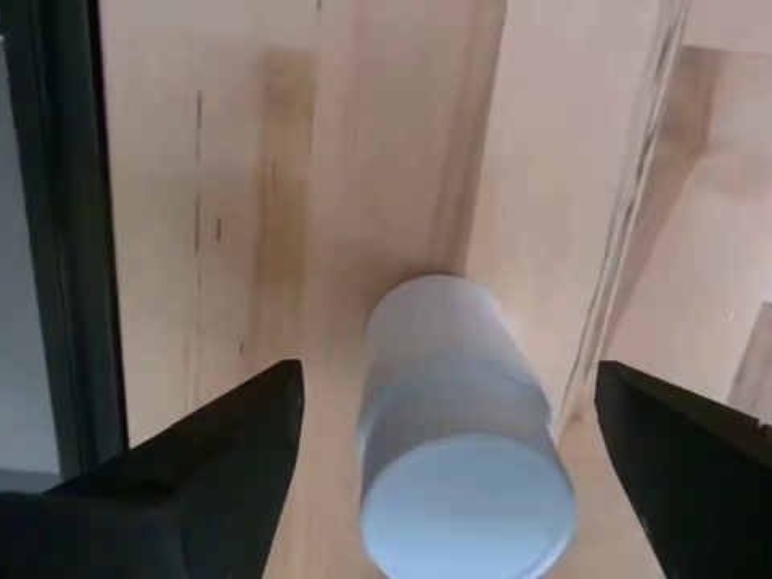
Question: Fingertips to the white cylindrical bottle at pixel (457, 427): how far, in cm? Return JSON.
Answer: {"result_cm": 2.9}

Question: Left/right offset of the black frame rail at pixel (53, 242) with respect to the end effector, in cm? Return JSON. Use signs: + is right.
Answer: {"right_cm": -10.5}

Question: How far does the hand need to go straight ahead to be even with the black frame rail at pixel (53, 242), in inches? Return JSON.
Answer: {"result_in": 1.5}

